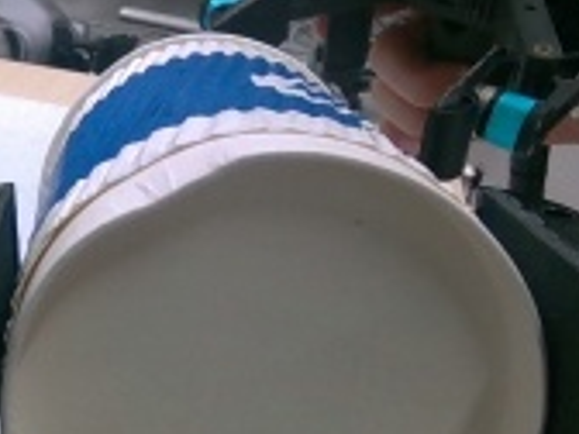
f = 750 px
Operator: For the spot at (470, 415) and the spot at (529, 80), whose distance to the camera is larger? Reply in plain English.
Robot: The spot at (529, 80) is further away.
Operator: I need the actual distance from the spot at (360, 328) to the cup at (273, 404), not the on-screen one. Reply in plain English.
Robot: Close to 0.012m.
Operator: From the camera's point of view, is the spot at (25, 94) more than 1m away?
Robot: No
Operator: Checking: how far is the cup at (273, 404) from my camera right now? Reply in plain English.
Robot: Estimated at 0.081m.
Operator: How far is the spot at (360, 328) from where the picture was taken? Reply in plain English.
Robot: Maybe 0.080m.
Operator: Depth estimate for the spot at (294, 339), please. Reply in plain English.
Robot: Its depth is about 0.079m.
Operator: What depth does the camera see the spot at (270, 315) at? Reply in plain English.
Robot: Around 0.078m.
